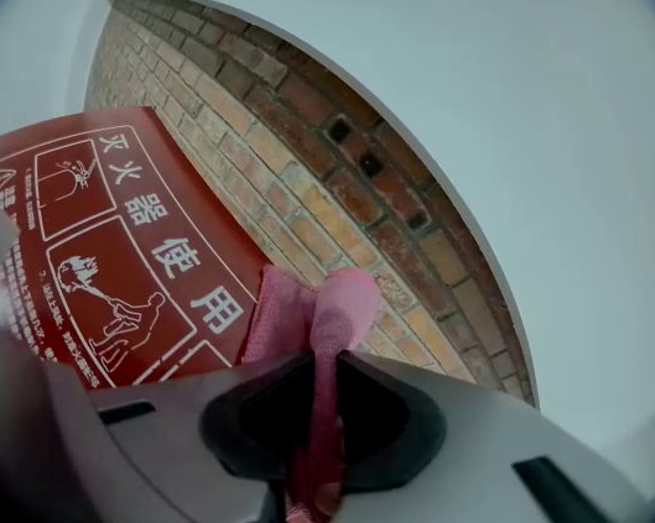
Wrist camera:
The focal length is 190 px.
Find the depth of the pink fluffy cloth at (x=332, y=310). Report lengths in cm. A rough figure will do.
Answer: 11
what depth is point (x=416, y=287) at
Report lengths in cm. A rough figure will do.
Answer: 34
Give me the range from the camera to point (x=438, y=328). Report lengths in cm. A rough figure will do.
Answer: 36
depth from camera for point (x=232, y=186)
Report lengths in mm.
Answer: 390
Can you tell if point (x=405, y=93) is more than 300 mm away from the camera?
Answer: No
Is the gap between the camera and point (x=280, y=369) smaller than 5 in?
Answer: Yes
